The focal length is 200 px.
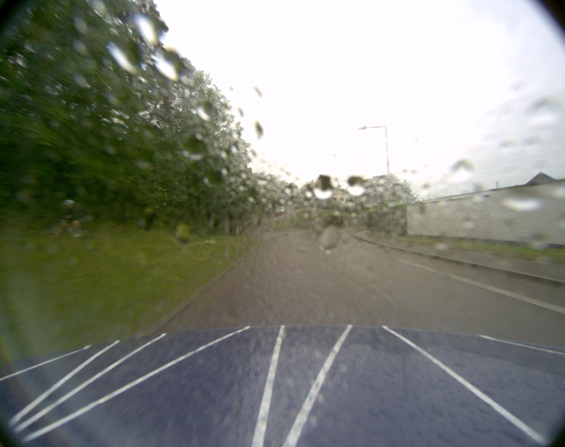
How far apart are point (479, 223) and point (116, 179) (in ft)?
51.7

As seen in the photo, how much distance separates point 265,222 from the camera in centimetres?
4748

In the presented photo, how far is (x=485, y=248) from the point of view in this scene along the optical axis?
25.4ft

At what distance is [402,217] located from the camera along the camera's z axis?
51.0ft

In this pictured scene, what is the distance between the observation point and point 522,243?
7566mm

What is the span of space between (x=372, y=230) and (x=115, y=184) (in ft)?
66.5

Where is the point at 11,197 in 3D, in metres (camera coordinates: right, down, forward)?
(-9.04, -0.94, 6.59)

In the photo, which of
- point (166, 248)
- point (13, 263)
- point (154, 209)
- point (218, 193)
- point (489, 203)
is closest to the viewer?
point (13, 263)

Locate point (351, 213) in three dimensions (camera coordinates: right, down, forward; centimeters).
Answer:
(1974, -344, 5751)

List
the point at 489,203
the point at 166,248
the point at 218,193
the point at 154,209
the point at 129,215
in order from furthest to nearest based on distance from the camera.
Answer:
the point at 218,193
the point at 154,209
the point at 129,215
the point at 489,203
the point at 166,248

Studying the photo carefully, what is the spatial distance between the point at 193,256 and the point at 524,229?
1265 centimetres

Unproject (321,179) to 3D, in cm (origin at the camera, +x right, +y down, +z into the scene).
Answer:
(1049, -1273, 5445)

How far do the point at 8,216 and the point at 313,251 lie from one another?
11.8 meters

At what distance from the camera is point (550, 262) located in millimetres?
5558

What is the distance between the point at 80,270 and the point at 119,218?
7.28 m

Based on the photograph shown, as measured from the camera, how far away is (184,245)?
8.43 m

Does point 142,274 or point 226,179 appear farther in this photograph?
point 226,179

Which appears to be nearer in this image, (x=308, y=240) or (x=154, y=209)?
(x=154, y=209)

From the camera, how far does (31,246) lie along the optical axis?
4713mm

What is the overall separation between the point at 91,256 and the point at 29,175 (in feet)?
14.3

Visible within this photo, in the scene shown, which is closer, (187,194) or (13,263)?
(13,263)

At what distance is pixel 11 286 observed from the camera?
3585 millimetres

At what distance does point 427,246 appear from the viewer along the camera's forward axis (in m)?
10.3
